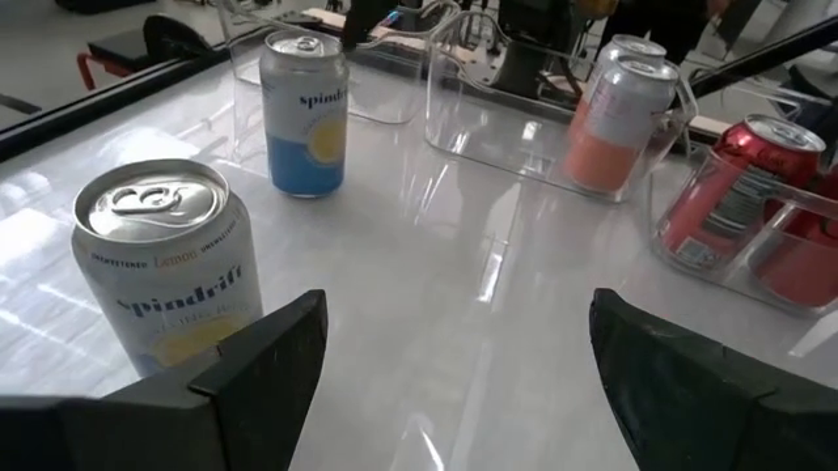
teleop check: sideways distance from claw to the red can at column 766, row 149? Measure in metres.
0.232 m to the right
How big a vertical shift, in the gripper's frame, aims the gripper at the red can at column 766, row 149? Measure in metres.
0.014 m up
